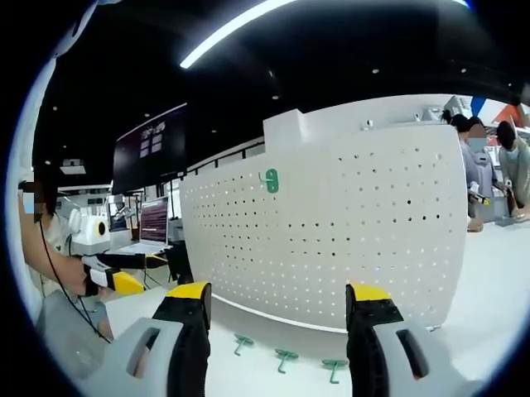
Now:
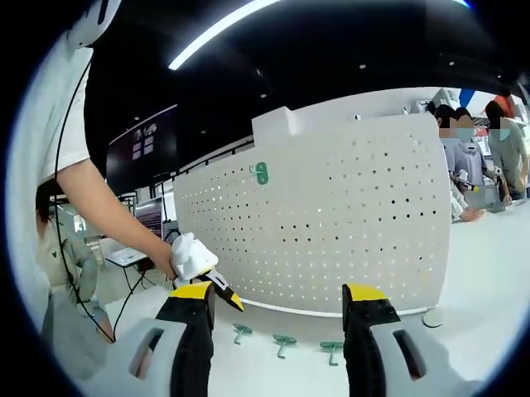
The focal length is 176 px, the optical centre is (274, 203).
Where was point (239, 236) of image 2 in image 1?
[245, 245]
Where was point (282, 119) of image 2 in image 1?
[294, 122]
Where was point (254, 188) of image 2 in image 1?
[263, 196]
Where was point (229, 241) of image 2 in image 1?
[235, 248]
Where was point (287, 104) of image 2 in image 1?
[299, 107]
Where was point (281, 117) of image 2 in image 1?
[293, 119]
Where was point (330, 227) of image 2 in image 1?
[340, 241]
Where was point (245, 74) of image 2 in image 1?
[257, 75]
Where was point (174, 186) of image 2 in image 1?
[181, 187]
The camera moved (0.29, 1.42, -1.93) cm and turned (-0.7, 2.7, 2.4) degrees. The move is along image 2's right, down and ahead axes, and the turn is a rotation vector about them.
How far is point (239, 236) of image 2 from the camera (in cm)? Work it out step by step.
In image 1: (245, 245)
Lens distortion: small
Corrected for the turn = (245, 245) rotated by (0.7, -2.7, -2.4) degrees = (238, 244)
Shift in y = 244 - 236 = 8 px, too small to triangulate
Depth ≈ 39.4 cm
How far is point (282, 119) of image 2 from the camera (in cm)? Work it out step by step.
In image 1: (294, 122)
Lens distortion: too large to triangulate
Depth ≈ 276.1 cm
